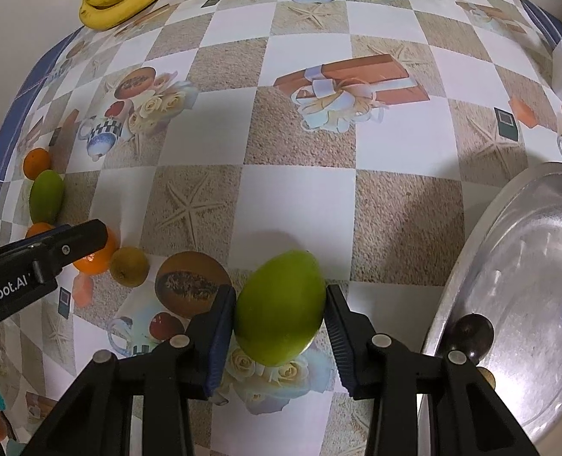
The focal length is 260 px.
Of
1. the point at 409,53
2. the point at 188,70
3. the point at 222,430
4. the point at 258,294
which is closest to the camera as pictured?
the point at 258,294

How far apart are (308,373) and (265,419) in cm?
3.9

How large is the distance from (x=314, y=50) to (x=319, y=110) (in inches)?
2.42

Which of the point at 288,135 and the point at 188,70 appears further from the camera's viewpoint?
the point at 188,70

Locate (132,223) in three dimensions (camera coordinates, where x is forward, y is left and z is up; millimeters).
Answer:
(163, 104, 3)

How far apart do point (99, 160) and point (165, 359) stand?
200mm

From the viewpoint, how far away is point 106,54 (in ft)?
0.76

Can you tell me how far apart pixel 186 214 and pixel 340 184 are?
0.307 feet

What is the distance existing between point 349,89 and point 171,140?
0.13 m

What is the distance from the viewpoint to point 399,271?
0.413ft

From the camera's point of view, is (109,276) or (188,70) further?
(188,70)

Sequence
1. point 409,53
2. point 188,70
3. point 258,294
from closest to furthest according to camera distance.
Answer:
point 258,294
point 409,53
point 188,70

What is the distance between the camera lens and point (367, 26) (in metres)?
0.16

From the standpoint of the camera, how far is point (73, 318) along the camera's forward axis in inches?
6.17

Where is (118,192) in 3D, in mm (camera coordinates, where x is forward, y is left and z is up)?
(172, 124, 27)

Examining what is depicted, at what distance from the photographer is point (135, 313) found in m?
0.15

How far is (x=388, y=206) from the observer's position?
13.4cm

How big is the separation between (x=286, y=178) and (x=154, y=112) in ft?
0.42

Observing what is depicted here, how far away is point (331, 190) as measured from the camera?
0.14m

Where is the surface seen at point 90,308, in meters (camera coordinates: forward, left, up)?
(0.155, 0.145, -0.062)

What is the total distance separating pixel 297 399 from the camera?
12.1 cm

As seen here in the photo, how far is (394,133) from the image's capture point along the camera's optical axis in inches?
5.56

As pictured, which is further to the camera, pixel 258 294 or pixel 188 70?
pixel 188 70
